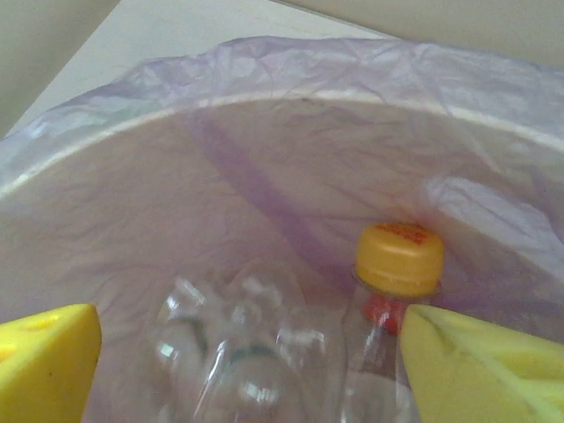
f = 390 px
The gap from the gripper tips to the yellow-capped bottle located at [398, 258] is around 6.5 cm.
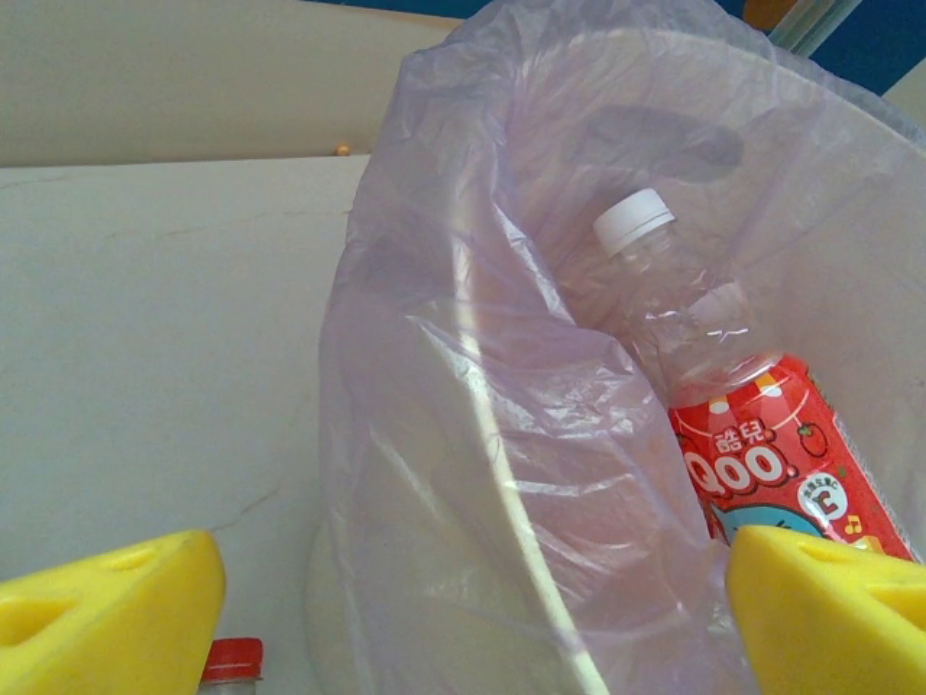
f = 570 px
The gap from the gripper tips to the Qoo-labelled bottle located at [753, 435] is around 15.5 cm.
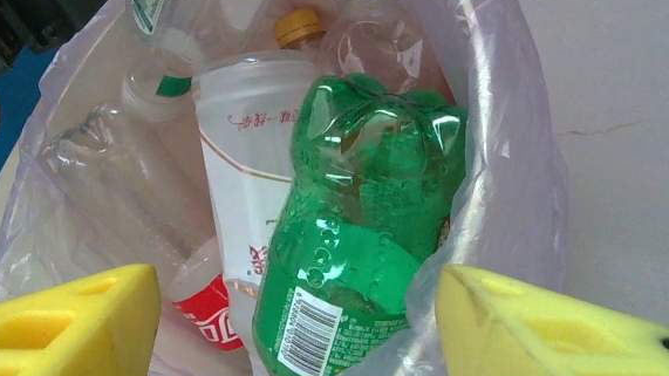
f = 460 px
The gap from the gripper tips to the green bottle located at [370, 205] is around 5.3 cm.
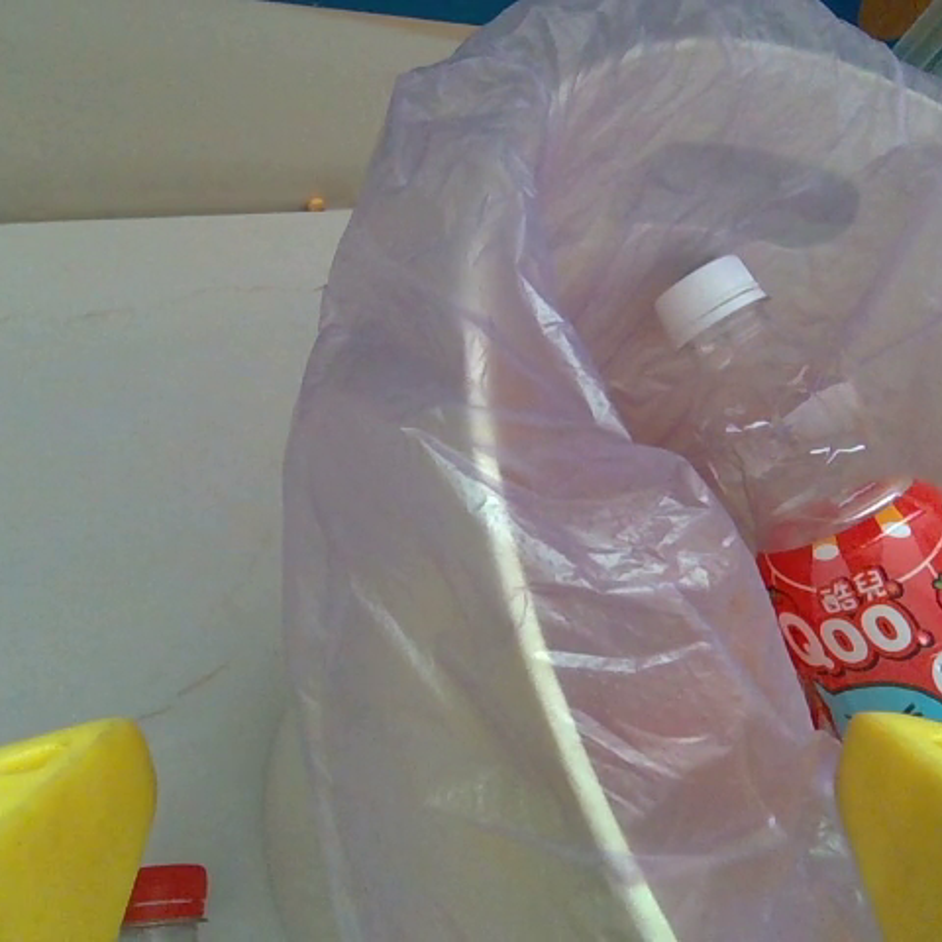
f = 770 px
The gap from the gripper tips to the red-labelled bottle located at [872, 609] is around 15.5 cm.
